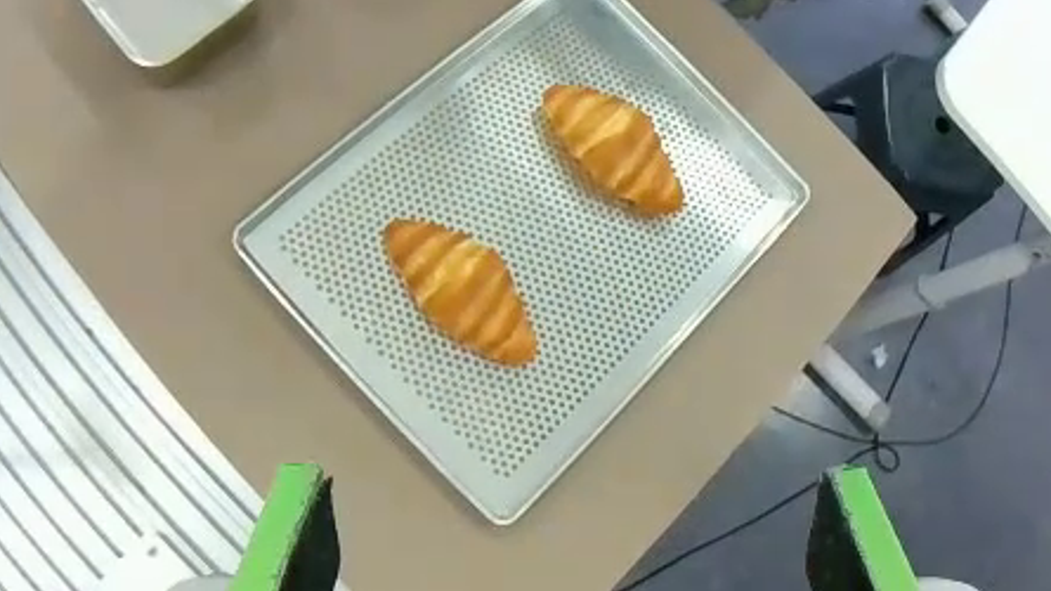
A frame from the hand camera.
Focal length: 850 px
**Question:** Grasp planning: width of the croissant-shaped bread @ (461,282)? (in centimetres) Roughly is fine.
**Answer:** 7 cm

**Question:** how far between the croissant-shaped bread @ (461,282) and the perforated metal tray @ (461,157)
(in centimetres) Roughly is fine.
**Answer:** 12 cm

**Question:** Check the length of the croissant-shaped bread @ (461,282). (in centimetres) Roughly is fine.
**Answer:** 12 cm

